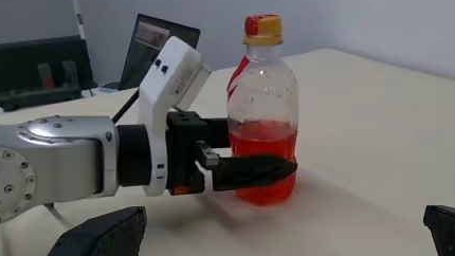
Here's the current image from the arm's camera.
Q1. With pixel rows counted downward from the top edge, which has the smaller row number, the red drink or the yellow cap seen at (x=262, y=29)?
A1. The yellow cap

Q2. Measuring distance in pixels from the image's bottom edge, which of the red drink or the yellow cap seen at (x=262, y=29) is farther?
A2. The yellow cap

